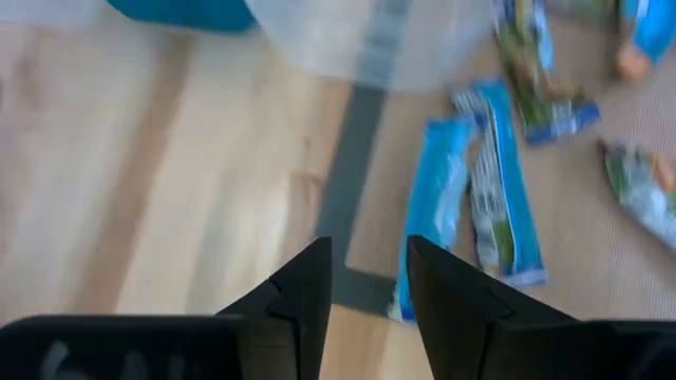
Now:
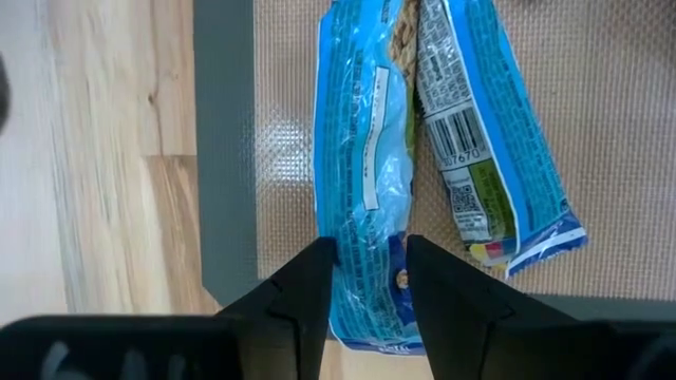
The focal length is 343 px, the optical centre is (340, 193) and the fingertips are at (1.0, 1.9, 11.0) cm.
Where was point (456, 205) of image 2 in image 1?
[481, 242]
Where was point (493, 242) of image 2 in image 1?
[499, 267]
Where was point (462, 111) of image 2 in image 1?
[495, 191]
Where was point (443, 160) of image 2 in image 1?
[477, 216]
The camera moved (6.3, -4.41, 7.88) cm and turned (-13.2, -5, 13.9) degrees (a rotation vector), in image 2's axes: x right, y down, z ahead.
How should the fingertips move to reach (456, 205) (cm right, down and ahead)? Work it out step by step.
In image 1: (481, 242)
Lens distortion: small
With the camera's turn undone = (481, 242) rotated by (13.2, 5, -13.9) degrees = (516, 123)
Parallax in y = 123 - 205 = -82 px
Pixels from centre = 123 - 193 = -70 px
Depth = (focal length * move down - pixels from centre * move ahead) / parallax = (343 * (-4.41) - (-70) * 7.88) / (-82) = (-1512.63 - (-551.6)) / (-82) = -961.03 / (-82) = 11.7 cm
Right of the camera = (x - centre x) * depth / focal length = (456 - 340) * 11.7 / 343 = 4.0 cm
Down from the camera = (y - centre y) * depth / focal length = (205 - 193) * 11.7 / 343 = 0.4 cm
From the fingertips = (right, down, depth) - fingertips = (4.0, 0.4, 11.7) - (1.0, 1.9, 11.0) = (3.0, -1.5, 0.7) cm
Is that point where the fingertips would close? maybe
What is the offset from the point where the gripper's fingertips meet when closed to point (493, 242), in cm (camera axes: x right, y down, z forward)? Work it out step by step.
In image 1: (499, 267)
Lens distortion: small
With the camera's turn undone = (499, 267) rotated by (13.2, 5, -13.9) degrees = (539, 144)
Parallax in y = 144 - 242 = -98 px
Pixels from centre = 144 - 193 = -49 px
Depth = (focal length * move down - pixels from centre * move ahead) / parallax = (343 * (-4.41) - (-49) * 7.88) / (-98) = (-1512.63 - (-386.12)) / (-98) = -1126.51 / (-98) = 11.5 cm
Right of the camera = (x - centre x) * depth / focal length = (493 - 340) * 11.5 / 343 = 5.1 cm
Down from the camera = (y - centre y) * depth / focal length = (242 - 193) * 11.5 / 343 = 1.6 cm
From the fingertips = (right, down, depth) - fingertips = (5.1, 1.6, 11.5) - (1.0, 1.9, 11.0) = (4.1, -0.3, 0.5) cm
Is that point where the fingertips would close? maybe
